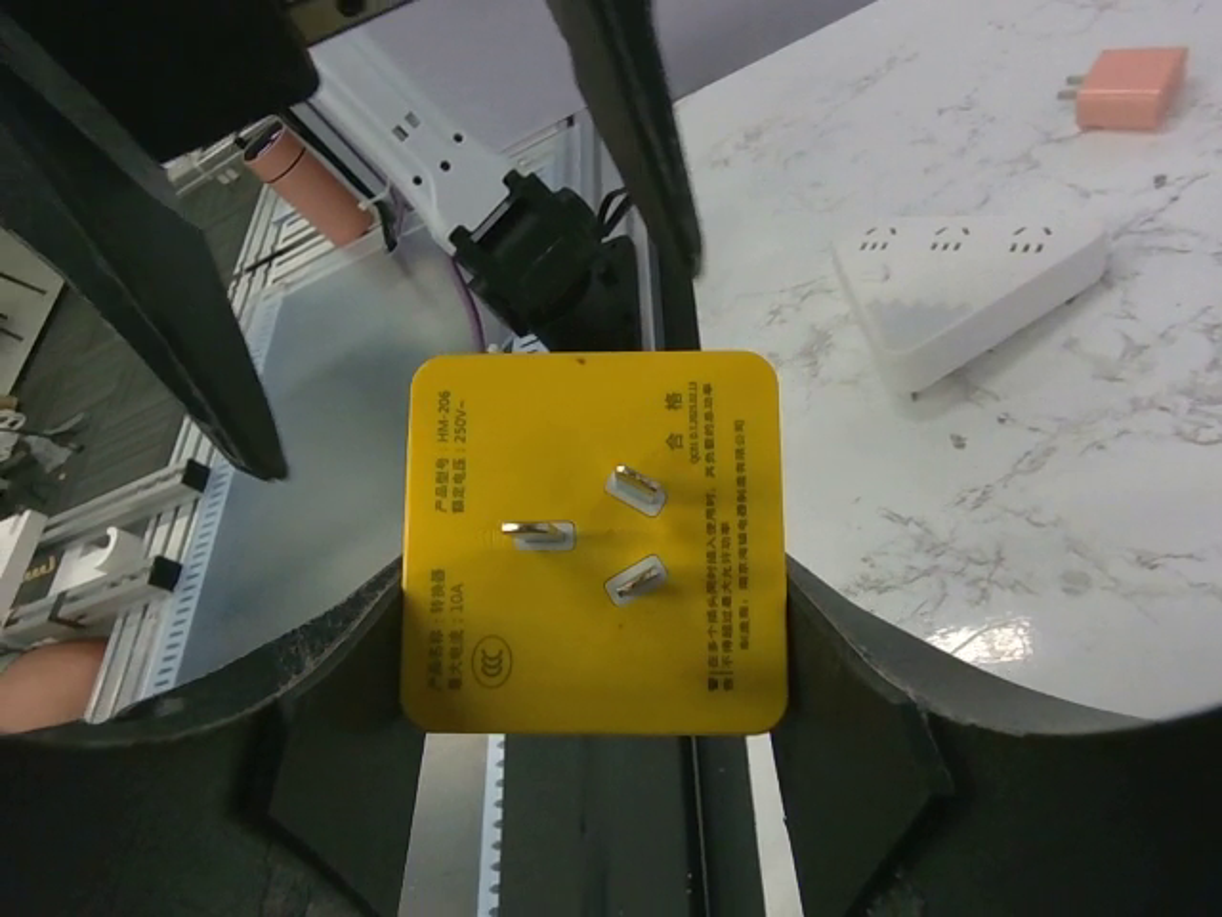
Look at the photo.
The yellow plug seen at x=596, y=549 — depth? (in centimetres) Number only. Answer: 11.4
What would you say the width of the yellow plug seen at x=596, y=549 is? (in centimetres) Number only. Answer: 5.8
